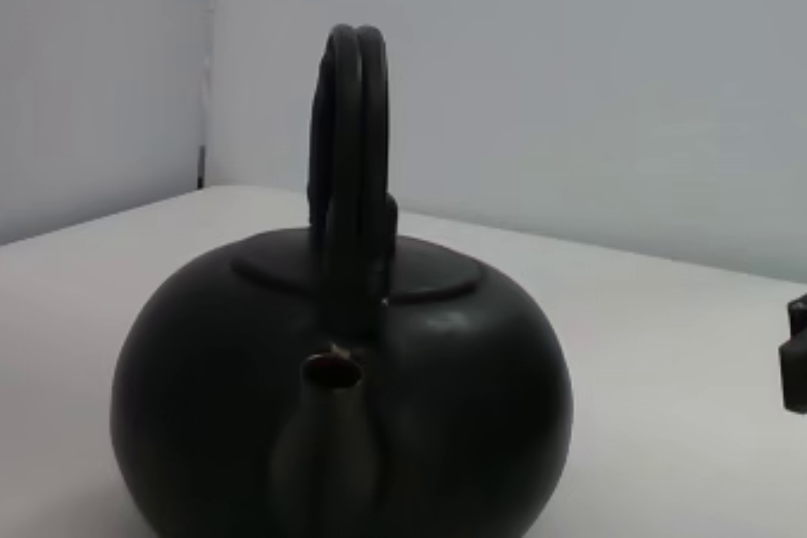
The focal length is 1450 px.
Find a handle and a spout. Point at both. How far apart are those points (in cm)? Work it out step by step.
Handle: at (353, 213), depth: about 37.4 cm
Spout: at (324, 463), depth: about 35.9 cm
Offset across the image: about 6.2 cm
Depth offset = 37.4 - 35.9 = 1.5 cm
Total distance = sqrt(offset across the image^2 + depth offset^2) = sqrt(6.2^2 + 1.5^2) = 6.4 cm
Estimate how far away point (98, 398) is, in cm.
54.3
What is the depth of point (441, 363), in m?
0.380
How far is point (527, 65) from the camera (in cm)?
87.1
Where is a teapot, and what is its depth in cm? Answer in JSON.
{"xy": [341, 396], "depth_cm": 33.4}
